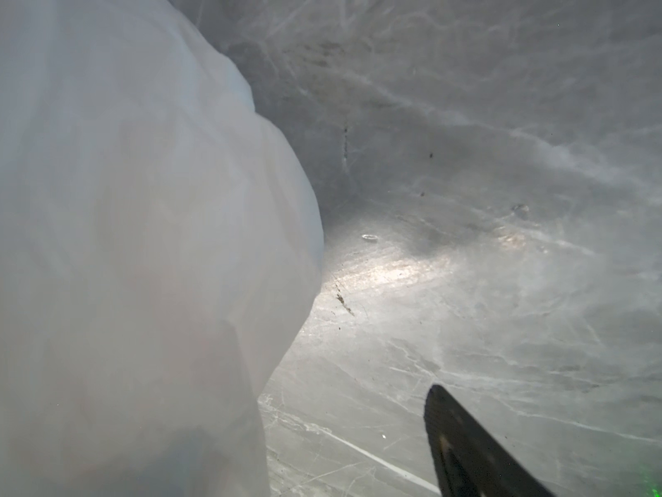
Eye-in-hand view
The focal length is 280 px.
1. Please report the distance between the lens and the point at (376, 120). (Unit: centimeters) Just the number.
12.0
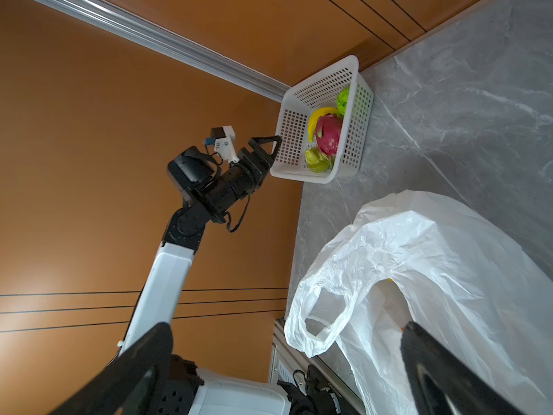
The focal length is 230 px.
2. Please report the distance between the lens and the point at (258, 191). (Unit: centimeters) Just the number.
77.6
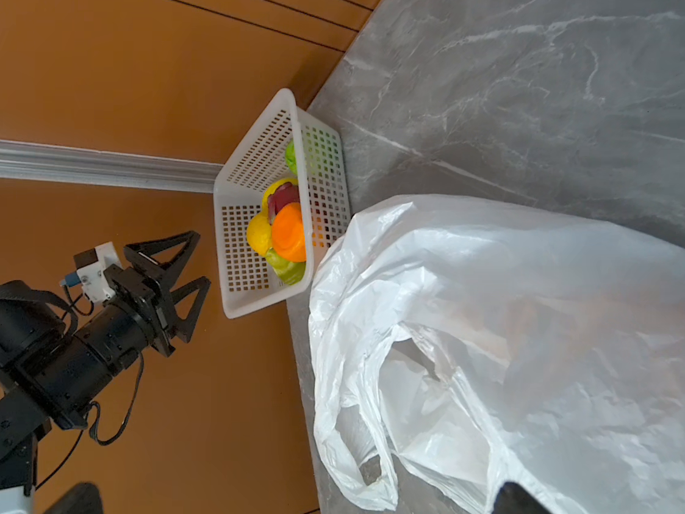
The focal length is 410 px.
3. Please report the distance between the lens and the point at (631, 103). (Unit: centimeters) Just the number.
33.3
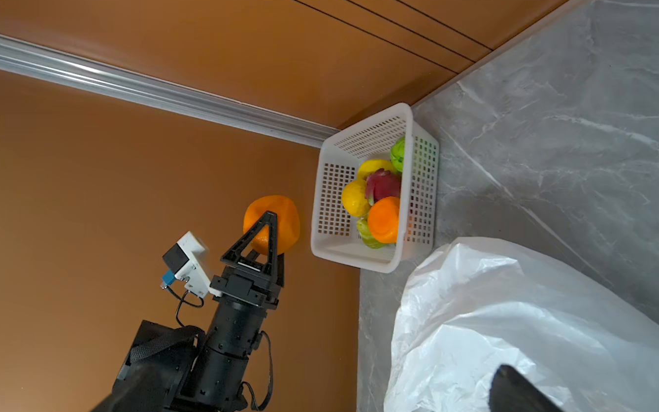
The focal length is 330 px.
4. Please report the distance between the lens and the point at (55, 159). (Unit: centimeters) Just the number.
59.8
